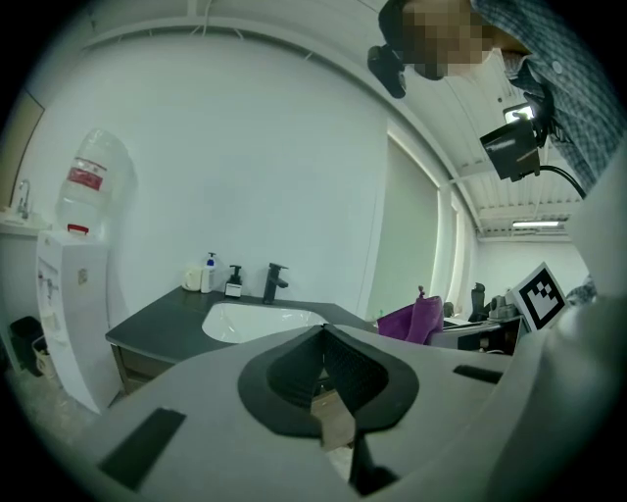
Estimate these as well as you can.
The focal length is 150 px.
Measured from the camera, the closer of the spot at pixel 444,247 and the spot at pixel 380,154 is the spot at pixel 380,154.
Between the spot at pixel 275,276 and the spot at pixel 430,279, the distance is 221 cm.
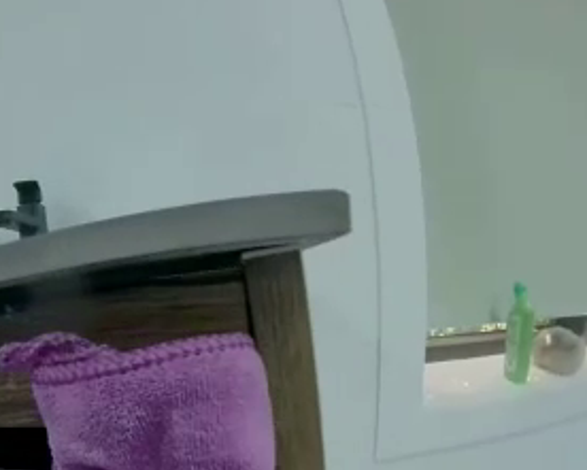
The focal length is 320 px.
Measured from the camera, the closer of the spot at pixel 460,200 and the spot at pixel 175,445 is the spot at pixel 175,445.
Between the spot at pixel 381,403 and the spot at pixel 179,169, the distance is 58 cm.
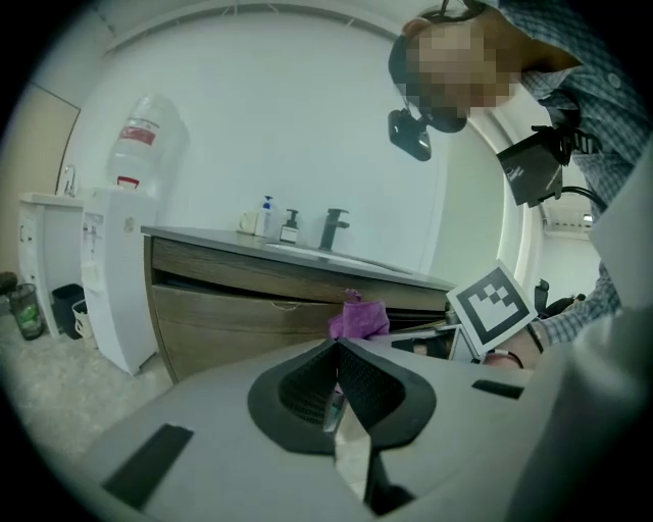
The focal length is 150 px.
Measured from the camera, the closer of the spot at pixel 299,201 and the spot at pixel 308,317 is the spot at pixel 308,317.
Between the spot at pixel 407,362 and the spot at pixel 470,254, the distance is 155 cm.
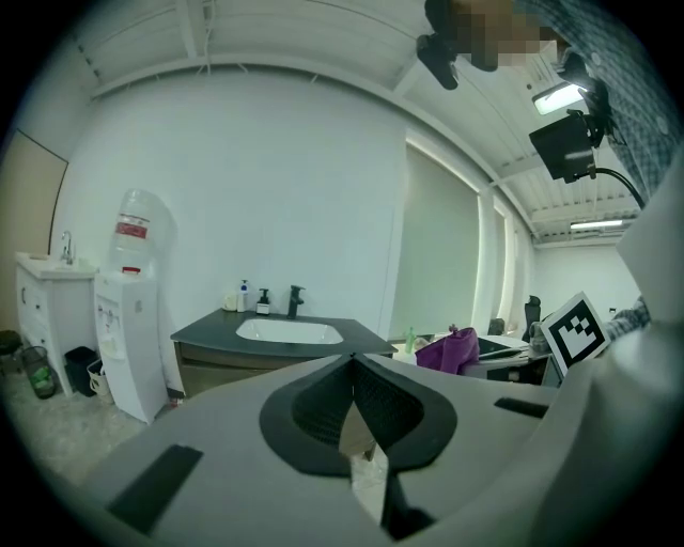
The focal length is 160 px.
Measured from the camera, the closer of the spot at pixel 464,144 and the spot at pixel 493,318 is the spot at pixel 464,144.
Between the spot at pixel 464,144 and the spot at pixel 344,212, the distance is 201 cm.
